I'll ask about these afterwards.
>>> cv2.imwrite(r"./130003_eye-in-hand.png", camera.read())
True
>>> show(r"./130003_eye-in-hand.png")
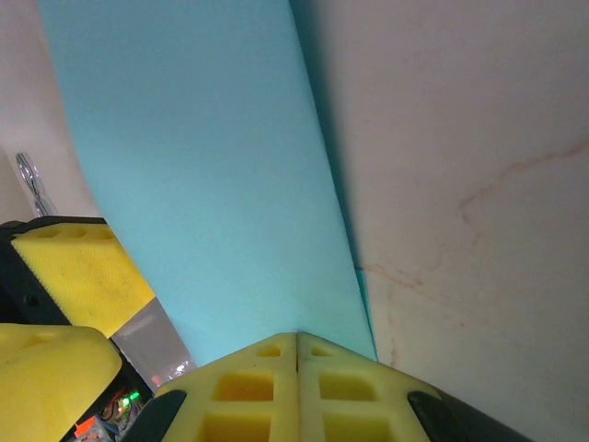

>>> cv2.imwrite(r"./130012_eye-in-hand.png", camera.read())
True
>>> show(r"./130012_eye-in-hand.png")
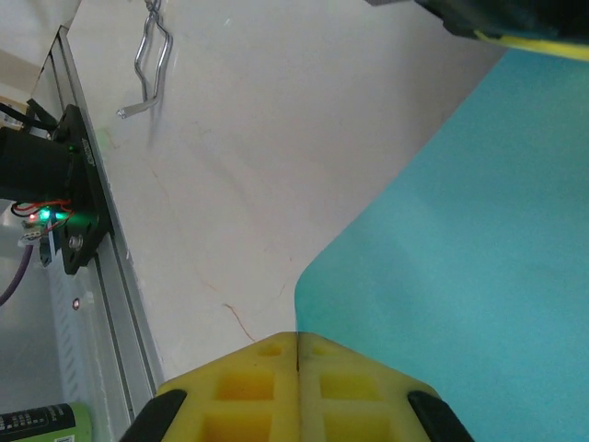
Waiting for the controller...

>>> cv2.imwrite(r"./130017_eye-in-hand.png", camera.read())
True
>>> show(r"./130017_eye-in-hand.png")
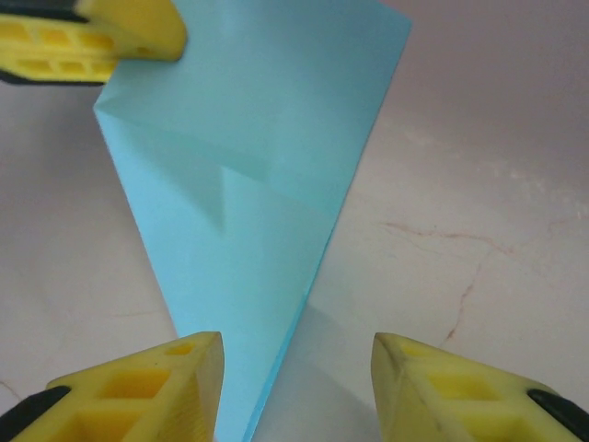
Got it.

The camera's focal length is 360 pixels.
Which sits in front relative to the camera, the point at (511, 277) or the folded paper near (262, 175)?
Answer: the point at (511, 277)
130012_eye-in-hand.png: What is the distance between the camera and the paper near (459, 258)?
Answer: about 116 millimetres
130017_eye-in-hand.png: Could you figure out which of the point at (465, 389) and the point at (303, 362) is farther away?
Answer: the point at (303, 362)
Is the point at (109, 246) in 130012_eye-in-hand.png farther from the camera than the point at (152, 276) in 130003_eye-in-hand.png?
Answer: yes
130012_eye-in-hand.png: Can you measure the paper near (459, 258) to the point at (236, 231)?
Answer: about 111 millimetres
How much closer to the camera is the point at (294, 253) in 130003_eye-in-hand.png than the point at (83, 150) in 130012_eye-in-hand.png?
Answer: 267 millimetres
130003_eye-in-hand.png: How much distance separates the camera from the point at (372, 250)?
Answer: about 65 millimetres
